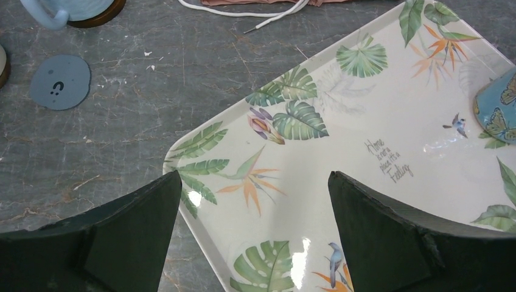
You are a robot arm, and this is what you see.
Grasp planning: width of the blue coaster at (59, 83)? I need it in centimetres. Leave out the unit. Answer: 8.1
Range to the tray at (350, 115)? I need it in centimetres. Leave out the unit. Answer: 33.0
